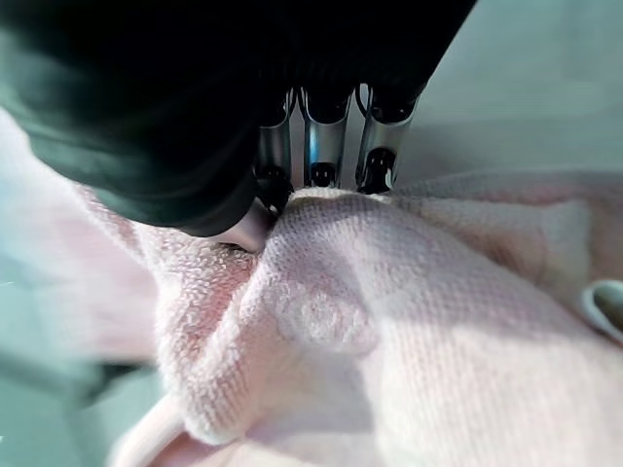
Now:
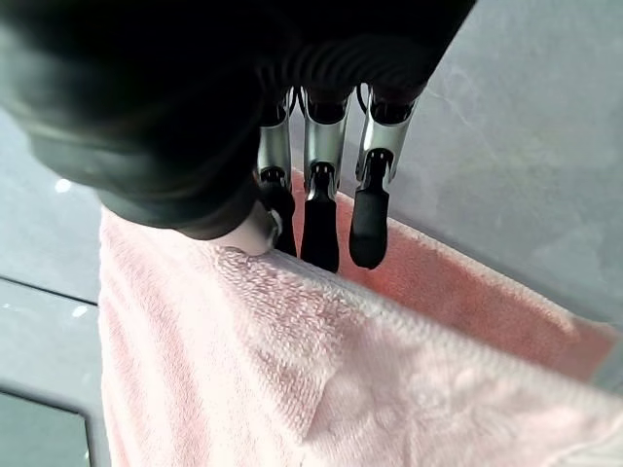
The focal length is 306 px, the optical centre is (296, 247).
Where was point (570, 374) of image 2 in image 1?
out of view
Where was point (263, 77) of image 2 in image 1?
on the gripper
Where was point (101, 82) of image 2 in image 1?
on the gripper
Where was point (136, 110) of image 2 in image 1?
on the gripper
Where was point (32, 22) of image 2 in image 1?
on the gripper
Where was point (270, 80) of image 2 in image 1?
on the gripper
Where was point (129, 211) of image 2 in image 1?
on the gripper
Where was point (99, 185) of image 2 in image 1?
on the gripper
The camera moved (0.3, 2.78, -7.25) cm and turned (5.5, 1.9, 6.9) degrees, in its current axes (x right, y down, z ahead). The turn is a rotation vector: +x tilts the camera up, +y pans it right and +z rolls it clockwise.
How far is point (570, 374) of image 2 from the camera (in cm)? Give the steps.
Same point in image 1: out of view, so can't triangulate
Depth by eye ≈ 19.3 cm
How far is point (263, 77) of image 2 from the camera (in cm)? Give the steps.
Same point in image 1: it moves with the camera, so can't triangulate
Depth by eye ≈ 6.6 cm
